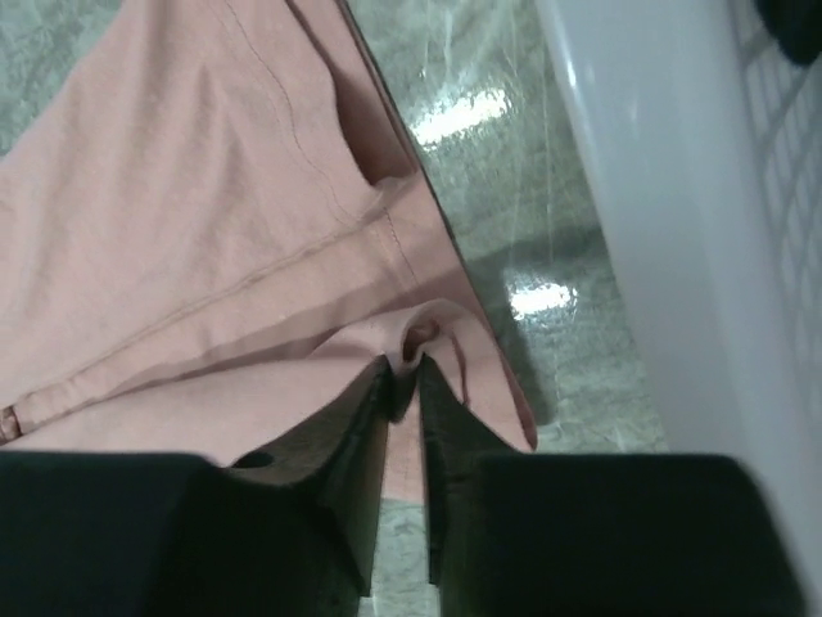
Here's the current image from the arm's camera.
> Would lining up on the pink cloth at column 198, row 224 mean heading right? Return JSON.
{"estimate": false}
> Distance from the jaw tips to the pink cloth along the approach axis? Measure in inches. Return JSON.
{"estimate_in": 3.3}
